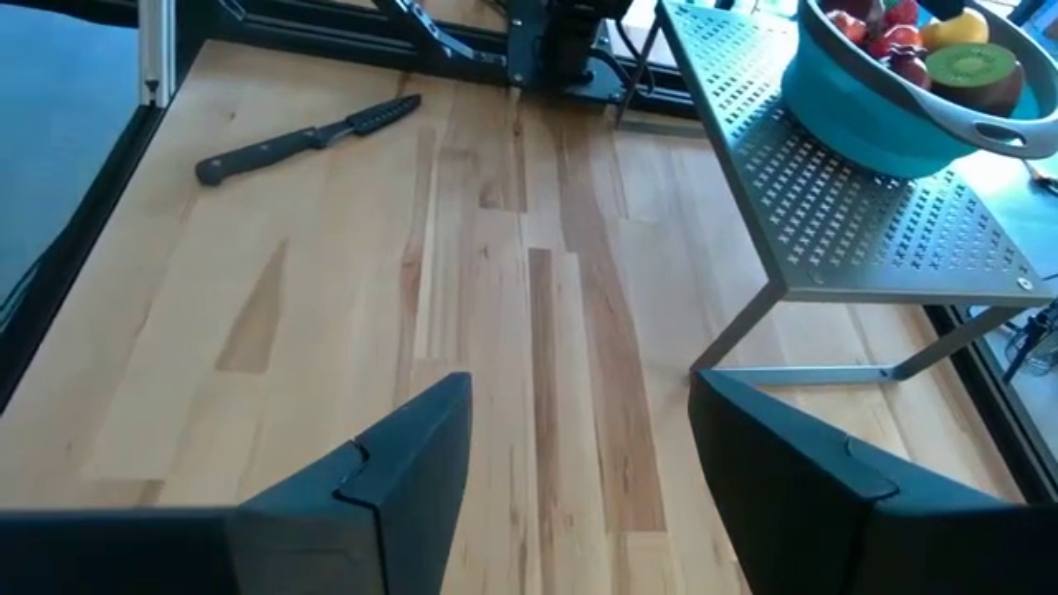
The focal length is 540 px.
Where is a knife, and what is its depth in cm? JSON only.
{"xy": [252, 157], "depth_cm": 44.1}
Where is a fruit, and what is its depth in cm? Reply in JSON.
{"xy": [976, 68], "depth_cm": 34.6}
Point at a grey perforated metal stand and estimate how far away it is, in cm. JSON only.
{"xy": [868, 238], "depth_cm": 35.8}
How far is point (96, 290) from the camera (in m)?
0.359
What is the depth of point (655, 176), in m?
0.559
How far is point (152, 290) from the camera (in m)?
0.369
